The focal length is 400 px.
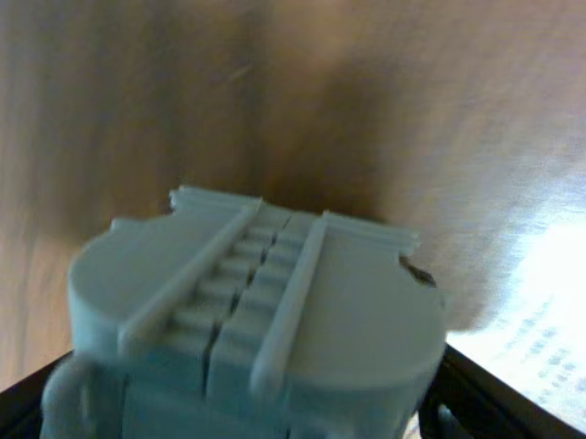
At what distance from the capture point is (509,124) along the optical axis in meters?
0.086

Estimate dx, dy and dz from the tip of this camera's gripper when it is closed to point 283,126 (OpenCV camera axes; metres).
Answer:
(0.004, -0.057, 0.000)

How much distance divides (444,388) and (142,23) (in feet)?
0.349

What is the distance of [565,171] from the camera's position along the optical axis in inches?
3.44

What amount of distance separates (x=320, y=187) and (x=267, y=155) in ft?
0.050

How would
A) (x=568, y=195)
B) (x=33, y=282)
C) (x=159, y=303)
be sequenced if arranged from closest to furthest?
(x=159, y=303) < (x=568, y=195) < (x=33, y=282)

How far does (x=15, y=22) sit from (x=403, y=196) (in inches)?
4.32

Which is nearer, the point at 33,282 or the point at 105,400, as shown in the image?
the point at 105,400

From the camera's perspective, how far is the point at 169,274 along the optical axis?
0.222 ft

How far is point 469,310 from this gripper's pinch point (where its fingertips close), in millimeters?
52

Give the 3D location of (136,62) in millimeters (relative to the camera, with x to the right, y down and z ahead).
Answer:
(-39, -39, 96)

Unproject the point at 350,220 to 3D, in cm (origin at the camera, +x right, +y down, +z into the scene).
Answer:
(1.3, 0.0, 9.3)

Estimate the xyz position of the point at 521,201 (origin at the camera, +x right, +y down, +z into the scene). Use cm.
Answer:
(5.1, -0.4, 9.1)

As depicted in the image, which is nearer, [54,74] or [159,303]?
[159,303]

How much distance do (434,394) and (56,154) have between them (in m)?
0.115

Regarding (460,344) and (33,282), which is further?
(33,282)

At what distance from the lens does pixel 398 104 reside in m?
0.089

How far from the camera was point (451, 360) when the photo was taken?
0.081m

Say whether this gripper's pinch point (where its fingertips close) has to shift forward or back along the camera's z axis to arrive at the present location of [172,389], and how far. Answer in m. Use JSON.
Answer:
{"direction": "back", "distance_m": 0.036}

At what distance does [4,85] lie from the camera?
0.106 m

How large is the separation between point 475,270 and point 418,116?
0.130ft

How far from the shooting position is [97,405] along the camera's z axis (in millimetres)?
63

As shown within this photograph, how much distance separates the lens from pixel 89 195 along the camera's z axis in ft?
0.367

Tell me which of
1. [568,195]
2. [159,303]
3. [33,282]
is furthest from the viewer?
[33,282]

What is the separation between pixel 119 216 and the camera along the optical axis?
0.112m

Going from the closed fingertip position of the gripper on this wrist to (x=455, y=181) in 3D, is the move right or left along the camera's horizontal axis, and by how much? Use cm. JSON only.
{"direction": "right", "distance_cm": 4.3}

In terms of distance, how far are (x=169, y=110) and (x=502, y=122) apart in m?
0.077
